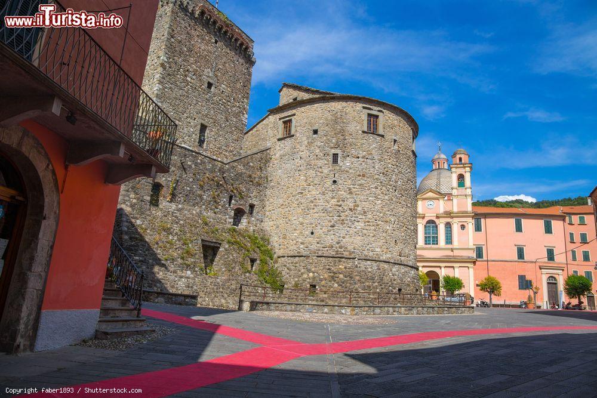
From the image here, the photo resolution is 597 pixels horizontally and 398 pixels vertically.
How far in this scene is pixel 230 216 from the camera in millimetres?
20500

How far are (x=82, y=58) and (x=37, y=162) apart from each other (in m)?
1.99

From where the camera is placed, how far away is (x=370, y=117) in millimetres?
22844

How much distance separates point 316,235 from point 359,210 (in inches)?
112

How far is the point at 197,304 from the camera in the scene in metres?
16.8

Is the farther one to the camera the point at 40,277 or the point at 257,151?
the point at 257,151

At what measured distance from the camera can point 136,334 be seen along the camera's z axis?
23.6 ft

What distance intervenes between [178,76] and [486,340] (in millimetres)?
20800

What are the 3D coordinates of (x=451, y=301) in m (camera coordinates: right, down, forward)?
(10.66, 7.13, 25.55)

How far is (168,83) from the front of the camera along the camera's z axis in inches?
845

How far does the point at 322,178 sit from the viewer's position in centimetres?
2172

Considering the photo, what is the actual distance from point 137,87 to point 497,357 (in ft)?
28.2

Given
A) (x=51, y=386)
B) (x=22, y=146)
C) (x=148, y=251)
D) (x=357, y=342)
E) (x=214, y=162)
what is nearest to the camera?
(x=51, y=386)

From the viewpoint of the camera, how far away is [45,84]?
13.9ft

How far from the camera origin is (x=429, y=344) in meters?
8.25

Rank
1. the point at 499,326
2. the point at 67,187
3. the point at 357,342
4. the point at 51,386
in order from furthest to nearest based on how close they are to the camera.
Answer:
the point at 499,326 → the point at 357,342 → the point at 67,187 → the point at 51,386

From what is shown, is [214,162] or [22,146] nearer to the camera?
[22,146]

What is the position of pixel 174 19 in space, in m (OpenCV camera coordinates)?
(-7.49, -10.82, 22.09)

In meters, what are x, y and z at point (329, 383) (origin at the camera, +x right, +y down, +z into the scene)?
(0.40, 2.35, 4.63)

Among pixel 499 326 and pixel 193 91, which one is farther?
pixel 193 91

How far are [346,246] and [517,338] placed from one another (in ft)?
36.5

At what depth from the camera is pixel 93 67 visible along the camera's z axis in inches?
257

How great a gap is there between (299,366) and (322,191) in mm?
16207
